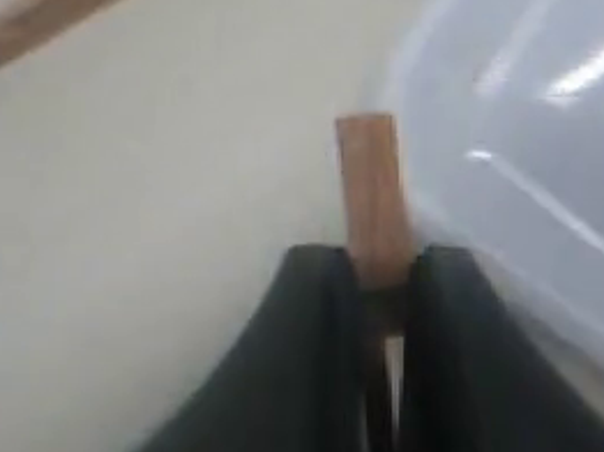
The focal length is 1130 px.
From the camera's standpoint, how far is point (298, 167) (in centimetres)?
23.5

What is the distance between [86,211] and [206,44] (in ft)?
0.141

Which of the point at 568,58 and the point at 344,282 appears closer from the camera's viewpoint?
the point at 344,282

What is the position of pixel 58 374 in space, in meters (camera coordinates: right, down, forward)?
(-0.050, 0.030, 0.248)

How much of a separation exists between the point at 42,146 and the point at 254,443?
0.580 feet

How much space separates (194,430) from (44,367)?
172mm

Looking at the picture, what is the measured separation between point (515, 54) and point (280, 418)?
15.4 centimetres

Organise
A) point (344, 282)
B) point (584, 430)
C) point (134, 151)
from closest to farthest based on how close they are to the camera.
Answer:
point (584, 430), point (344, 282), point (134, 151)

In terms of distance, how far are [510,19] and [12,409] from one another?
131 mm

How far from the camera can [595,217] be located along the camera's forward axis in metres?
0.222

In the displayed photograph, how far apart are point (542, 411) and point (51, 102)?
180 millimetres

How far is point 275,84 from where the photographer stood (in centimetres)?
23.5

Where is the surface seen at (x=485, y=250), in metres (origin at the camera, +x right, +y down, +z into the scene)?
(0.036, 0.005, 0.221)

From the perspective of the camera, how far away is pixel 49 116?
0.805 feet

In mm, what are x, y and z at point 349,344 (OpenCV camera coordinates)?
(4, 10, 96)

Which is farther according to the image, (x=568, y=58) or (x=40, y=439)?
(x=40, y=439)

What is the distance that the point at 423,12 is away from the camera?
0.223m

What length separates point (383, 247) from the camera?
11.5 cm

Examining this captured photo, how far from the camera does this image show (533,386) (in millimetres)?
88

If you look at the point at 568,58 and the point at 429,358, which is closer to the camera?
the point at 429,358

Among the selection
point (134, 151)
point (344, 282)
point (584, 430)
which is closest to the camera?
point (584, 430)

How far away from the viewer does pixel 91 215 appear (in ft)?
0.802

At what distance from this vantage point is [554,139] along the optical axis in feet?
0.730
